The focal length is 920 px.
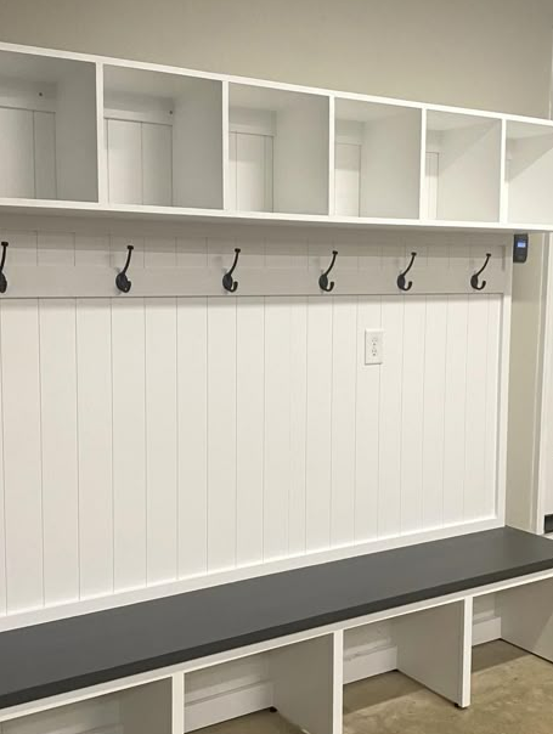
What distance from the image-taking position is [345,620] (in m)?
2.55

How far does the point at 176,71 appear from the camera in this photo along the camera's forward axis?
2226 mm

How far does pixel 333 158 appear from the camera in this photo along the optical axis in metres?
2.55

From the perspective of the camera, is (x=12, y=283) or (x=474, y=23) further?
(x=474, y=23)

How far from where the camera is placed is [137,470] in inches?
101

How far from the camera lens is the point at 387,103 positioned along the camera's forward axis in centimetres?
260

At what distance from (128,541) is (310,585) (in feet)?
1.85

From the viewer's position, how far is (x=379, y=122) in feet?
9.21

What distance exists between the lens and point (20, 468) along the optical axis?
239cm

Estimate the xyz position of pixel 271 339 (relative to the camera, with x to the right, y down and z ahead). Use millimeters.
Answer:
(-14, -82, 2761)

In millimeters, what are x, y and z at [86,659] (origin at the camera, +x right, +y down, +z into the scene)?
(-455, 702, 2207)

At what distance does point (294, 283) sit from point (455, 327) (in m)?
0.70

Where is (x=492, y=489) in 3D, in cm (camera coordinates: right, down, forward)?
(80, 45, 336)

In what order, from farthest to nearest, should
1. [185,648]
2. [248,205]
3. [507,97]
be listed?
[507,97], [248,205], [185,648]

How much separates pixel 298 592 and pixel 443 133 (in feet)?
5.10

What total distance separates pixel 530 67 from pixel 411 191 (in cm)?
100

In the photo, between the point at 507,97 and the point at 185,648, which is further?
the point at 507,97

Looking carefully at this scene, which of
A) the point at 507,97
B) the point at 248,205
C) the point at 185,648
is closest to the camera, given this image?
the point at 185,648

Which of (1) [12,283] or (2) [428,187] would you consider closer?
(1) [12,283]

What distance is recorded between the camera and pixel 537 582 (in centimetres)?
326

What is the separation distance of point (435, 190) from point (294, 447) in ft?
3.26

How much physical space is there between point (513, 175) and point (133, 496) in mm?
1730

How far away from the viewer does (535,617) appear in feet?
10.8
